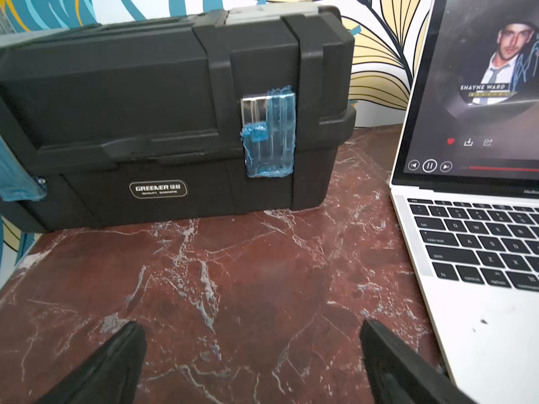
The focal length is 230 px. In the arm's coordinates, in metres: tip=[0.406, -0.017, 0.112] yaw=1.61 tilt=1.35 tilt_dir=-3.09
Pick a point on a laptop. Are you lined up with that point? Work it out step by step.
Laptop: at (482, 186)
Spot straight below the gripper: (259, 395)
Error right in the image ≈ 0.269 m
Error up in the image ≈ 0.175 m
Image right, in the arm's axes = (cos(yaw), sin(yaw)) = (cos(1.61), sin(1.61)) = (-0.039, 0.999)
Image up, in the arm's axes = (-sin(yaw), cos(yaw)) = (-0.999, -0.039)
Move = error right × image right + error up × image up = 0.269 × (-0.039, 0.999) + 0.175 × (-0.999, -0.039) = (-0.185, 0.262) m
New position = tip + move = (0.406, -0.017) + (-0.185, 0.262) = (0.221, 0.245) m
Length of the move = √((-0.185)² + 0.262²) = 0.321 m
Lined up (within 0.02 m)? 0.321 ≥ 0.02, so no
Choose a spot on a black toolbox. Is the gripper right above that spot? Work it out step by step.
Black toolbox: at (112, 105)
Spot straight below the gripper: (259, 395)
Error right in the image ≈ -0.113 m
Error up in the image ≈ 0.150 m
Image right, in the arm's axes = (cos(yaw), sin(yaw)) = (cos(1.61), sin(1.61)) = (-0.039, 0.999)
Image up, in the arm's axes = (-sin(yaw), cos(yaw)) = (-0.999, -0.039)
Move = error right × image right + error up × image up = -0.113 × (-0.039, 0.999) + 0.150 × (-0.999, -0.039) = (-0.145, -0.119) m
New position = tip + move = (0.406, -0.017) + (-0.145, -0.119) = (0.261, -0.136) m
Length of the move = √((-0.145)² + (-0.119)²) = 0.188 m
Lined up (within 0.02 m)? 0.188 ≥ 0.02, so no
